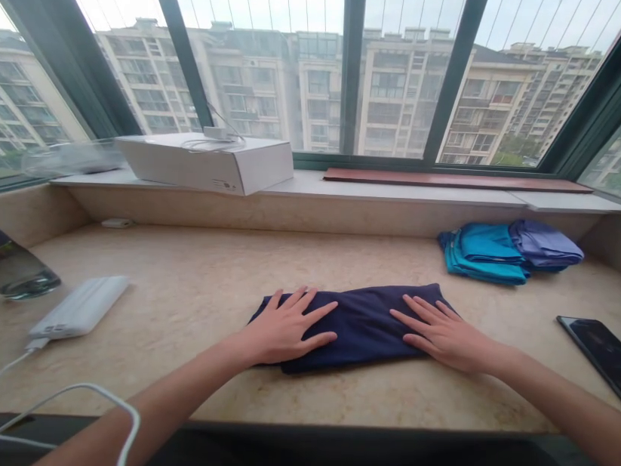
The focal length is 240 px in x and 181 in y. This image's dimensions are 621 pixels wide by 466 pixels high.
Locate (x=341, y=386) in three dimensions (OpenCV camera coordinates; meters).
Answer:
(0.043, 0.276, 0.320)

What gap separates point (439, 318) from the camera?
1.217 ft

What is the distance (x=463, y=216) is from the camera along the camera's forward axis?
1.983 ft

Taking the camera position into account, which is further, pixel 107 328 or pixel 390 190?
pixel 390 190

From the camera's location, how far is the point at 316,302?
418 millimetres

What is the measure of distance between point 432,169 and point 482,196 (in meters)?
0.256

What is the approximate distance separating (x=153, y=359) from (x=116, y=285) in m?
0.230

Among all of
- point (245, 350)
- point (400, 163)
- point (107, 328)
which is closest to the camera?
point (245, 350)

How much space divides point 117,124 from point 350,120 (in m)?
0.732

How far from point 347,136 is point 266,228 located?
0.479 m

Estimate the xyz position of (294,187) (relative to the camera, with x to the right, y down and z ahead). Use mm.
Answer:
(-42, -171, 689)

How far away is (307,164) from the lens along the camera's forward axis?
30.95 inches

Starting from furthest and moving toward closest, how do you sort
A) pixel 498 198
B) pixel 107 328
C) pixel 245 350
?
pixel 498 198, pixel 107 328, pixel 245 350

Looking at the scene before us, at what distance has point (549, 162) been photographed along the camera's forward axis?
721 millimetres

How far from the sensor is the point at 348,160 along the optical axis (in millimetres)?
792

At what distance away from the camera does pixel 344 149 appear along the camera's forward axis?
32.19 inches

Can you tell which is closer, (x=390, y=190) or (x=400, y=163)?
(x=390, y=190)

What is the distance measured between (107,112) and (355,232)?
35.20 inches

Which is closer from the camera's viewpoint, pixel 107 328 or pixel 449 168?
pixel 107 328

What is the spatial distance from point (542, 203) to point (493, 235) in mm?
171

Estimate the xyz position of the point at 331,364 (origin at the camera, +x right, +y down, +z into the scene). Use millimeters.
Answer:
(31, 254, 345)

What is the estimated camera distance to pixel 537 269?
1.669 feet

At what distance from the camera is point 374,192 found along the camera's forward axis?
2.103 ft
